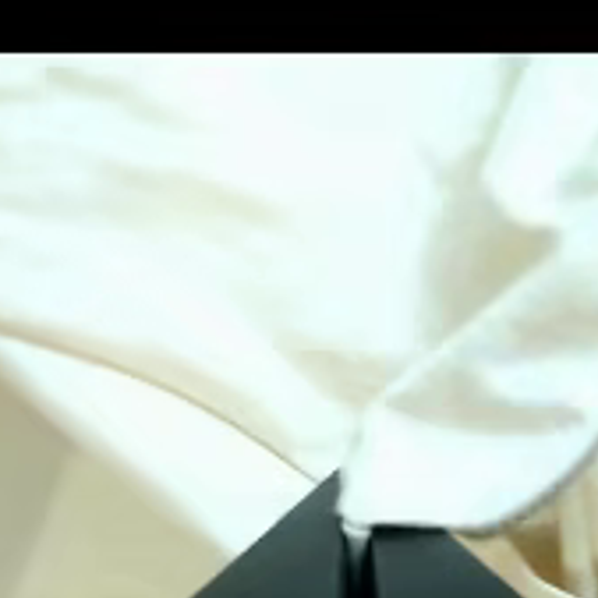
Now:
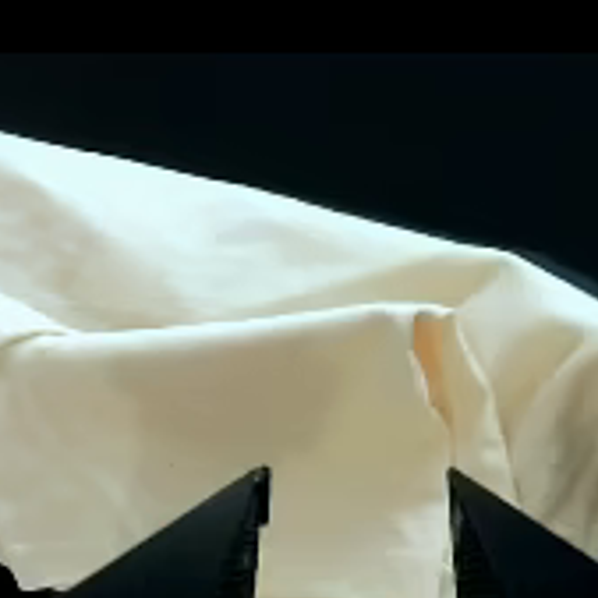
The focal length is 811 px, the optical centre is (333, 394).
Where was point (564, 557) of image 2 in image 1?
on the gripper
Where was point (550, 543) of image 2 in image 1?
on the gripper
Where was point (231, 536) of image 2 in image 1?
on the gripper
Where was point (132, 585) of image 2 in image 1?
on the gripper
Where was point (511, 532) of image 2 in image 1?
on the gripper
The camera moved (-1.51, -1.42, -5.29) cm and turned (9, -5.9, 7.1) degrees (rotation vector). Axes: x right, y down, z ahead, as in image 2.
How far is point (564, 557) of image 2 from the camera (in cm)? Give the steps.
In image 1: it moves with the camera, so can't triangulate
Depth by eye ≈ 12.3 cm
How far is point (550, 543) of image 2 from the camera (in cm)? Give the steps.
In image 1: it moves with the camera, so can't triangulate
Depth by eye ≈ 12.9 cm
